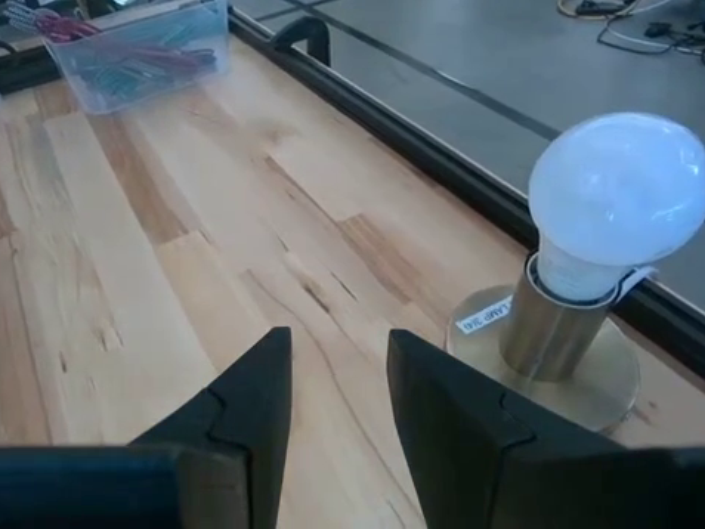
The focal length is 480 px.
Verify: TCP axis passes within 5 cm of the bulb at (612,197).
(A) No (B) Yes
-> A
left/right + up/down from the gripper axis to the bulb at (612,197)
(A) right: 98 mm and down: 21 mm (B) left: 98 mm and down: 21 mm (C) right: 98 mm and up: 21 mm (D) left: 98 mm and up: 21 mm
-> C
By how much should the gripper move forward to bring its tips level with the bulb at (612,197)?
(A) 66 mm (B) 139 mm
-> A
